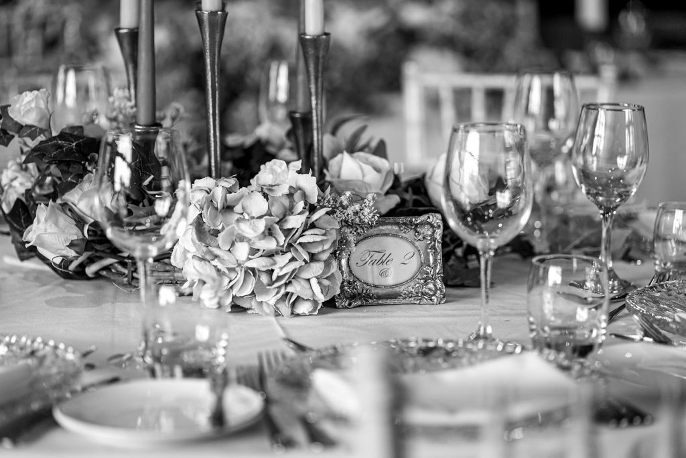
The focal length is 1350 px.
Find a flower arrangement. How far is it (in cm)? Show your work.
Position in the image: (260, 243)
Edge pixels: (183, 233), (332, 251)
Size in pixels = √((332 − 183)² + (251 − 233)²) = 150 px
Actual size ≈ 14.9 cm
Depth = focal length × actual size ÷ size in pixels = 1350 × 14.9 ÷ 150 = 134.1 cm
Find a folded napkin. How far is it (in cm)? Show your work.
Position in the image: (463, 392)
Edge pixels: (319, 396), (575, 385)
Size in pixels = √((575 − 319)² + (396 − 385)²) = 256 px
Actual size ≈ 20.2 cm
Depth = focal length × actual size ÷ size in pixels = 1350 × 20.2 ÷ 256 = 106.5 cm
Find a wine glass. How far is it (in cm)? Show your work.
Position in the image: (143, 202)
Edge pixels: (137, 126), (149, 363)
Size in pixels = √((149 − 137)² + (363 − 126)²) = 237 px
Actual size ≈ 21.0 cm
Depth = focal length × actual size ÷ size in pixels = 1350 × 21.0 ÷ 237 = 119.6 cm
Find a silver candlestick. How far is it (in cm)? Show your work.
Position in the image: (212, 80)
Edge pixels: (210, 11), (215, 178)
Size in pixels = √((215 − 210)² + (178 − 11)²) = 167 px
Actual size ≈ 18.7 cm
Depth = focal length × actual size ÷ size in pixels = 1350 × 18.7 ÷ 167 = 151.2 cm
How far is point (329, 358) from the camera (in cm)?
115.7
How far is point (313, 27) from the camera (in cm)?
151.5
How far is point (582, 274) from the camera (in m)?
1.191
